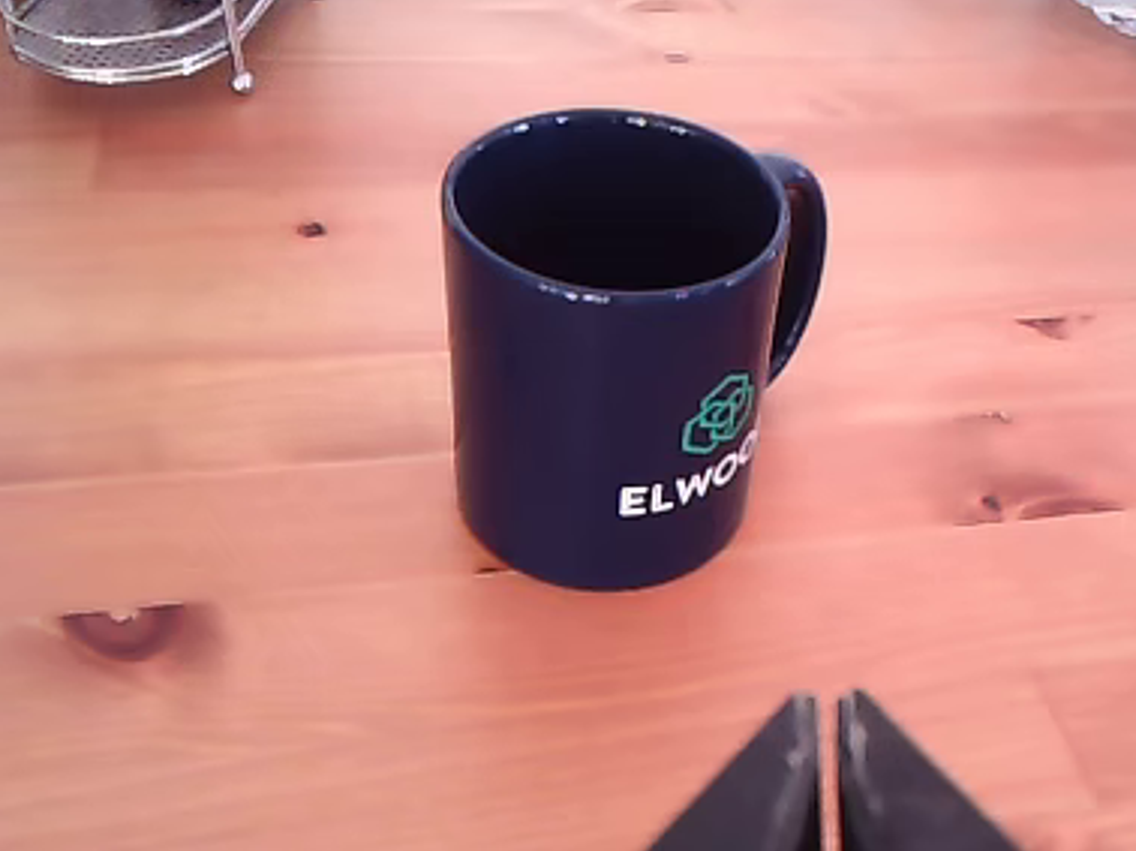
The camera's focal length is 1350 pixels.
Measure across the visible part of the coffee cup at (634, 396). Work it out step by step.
Real size ≈ 12.2 cm
Endpoints: (634, 112), (634, 587)
Size in the image = 587 − 112 = 475 px
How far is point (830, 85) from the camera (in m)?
0.58
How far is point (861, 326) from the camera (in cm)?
45.3
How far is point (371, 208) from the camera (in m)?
0.47
